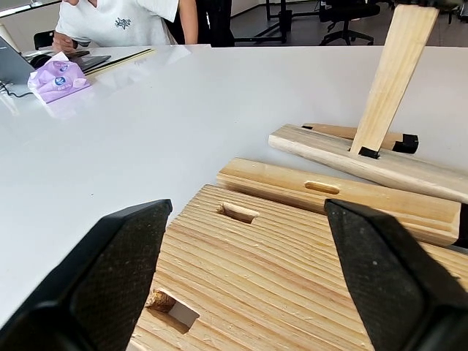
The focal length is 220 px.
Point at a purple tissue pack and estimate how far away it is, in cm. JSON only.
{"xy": [59, 78], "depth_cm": 54.5}
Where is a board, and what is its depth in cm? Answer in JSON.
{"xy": [262, 281], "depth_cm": 14.9}
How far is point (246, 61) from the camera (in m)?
0.552
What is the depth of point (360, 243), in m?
0.070
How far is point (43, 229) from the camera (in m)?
0.243
